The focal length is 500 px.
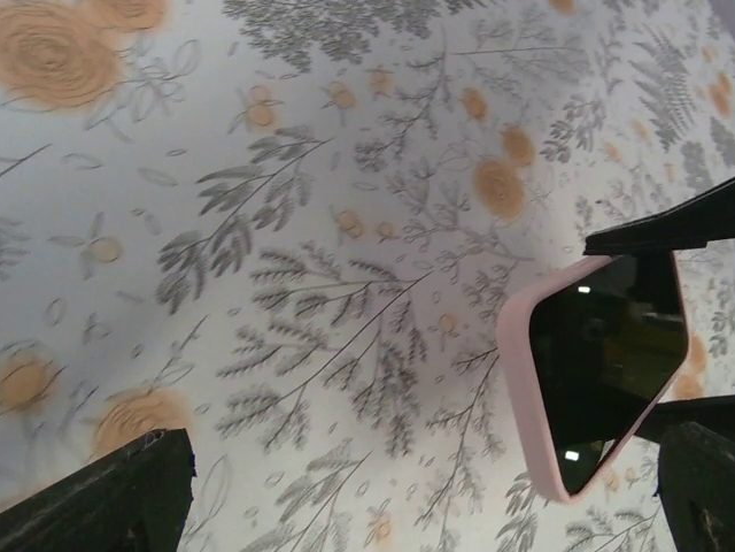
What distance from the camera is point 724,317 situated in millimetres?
377

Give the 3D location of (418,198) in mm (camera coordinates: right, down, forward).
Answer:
(27, -40, 259)

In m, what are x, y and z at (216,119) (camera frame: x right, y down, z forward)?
(-0.064, -0.067, 0.217)

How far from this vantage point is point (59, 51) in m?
0.195

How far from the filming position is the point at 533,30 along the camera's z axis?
356 mm

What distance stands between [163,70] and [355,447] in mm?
175

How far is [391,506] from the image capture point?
206 millimetres

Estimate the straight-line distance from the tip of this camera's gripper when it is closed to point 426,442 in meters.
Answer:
0.134

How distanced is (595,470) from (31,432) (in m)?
0.187

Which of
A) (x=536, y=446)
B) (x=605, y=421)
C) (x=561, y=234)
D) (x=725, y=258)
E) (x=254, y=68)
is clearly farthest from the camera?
(x=725, y=258)

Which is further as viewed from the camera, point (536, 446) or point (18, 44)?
point (18, 44)

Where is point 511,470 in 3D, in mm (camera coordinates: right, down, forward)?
(71, 96, 239)

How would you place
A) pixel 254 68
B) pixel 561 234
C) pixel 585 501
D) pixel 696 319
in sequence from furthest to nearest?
pixel 696 319
pixel 561 234
pixel 585 501
pixel 254 68

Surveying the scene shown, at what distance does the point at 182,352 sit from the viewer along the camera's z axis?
0.610ft

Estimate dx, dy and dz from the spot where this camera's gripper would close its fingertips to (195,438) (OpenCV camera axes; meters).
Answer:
(-0.070, 0.023, 0.085)

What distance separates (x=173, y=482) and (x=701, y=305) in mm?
403

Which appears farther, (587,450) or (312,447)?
(312,447)

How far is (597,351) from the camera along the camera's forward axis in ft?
0.594

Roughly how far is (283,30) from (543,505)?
26.9 cm

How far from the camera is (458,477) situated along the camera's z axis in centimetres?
22.4

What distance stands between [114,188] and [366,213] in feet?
0.345

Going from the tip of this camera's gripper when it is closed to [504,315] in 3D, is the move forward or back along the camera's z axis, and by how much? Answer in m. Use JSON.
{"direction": "forward", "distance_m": 0.064}

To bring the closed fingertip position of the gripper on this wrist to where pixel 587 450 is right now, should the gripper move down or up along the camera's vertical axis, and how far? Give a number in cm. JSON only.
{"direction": "down", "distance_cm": 2.8}

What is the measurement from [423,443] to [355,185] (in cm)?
12.4

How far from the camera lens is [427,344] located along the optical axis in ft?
0.775

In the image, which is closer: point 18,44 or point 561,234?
point 18,44

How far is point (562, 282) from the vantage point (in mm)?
170
